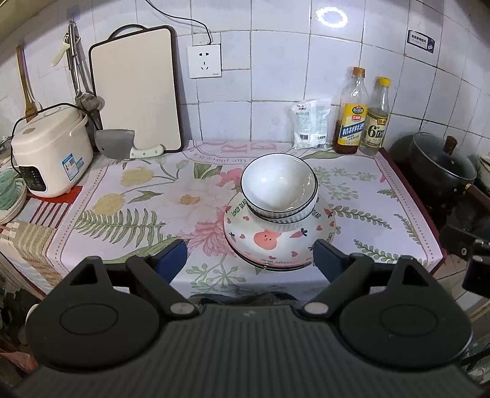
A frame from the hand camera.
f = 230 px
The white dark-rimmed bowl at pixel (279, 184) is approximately 12.6 centimetres in width.
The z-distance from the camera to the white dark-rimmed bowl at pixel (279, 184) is 41.4 centimetres.
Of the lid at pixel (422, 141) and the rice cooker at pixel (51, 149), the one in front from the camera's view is the rice cooker.
